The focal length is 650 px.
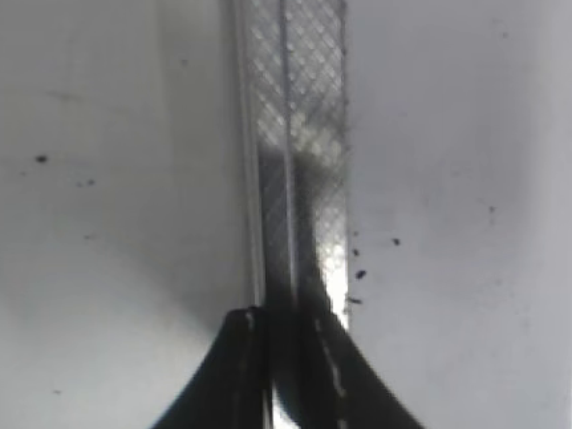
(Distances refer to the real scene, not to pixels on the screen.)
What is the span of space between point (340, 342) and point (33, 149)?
0.199 ft

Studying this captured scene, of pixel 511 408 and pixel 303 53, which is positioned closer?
pixel 303 53

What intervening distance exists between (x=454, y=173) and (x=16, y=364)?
8.9 cm

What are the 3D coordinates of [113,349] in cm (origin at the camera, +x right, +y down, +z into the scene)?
(-3.3, 2.6, 12.6)

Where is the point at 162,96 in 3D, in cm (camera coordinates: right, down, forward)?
(-2.1, -2.0, 11.1)

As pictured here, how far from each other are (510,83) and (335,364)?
59 mm

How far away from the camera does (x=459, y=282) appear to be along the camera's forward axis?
0.13 meters

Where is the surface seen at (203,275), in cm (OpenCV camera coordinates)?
(-1.6, 1.2, 12.3)

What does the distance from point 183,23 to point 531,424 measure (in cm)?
10.9

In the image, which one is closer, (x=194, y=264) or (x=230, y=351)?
(x=230, y=351)

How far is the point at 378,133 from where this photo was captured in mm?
116

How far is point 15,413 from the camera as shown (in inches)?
4.98

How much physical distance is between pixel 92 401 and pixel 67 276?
1.06 inches

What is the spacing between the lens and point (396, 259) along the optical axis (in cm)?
12.5

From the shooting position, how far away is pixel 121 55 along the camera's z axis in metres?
0.11

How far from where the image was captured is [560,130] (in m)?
0.12

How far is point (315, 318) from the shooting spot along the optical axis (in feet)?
0.37

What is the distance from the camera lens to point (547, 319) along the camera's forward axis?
0.14 m

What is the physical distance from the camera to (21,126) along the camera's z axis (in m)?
0.11

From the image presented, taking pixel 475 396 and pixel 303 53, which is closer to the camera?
pixel 303 53

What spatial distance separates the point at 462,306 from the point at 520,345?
0.02m
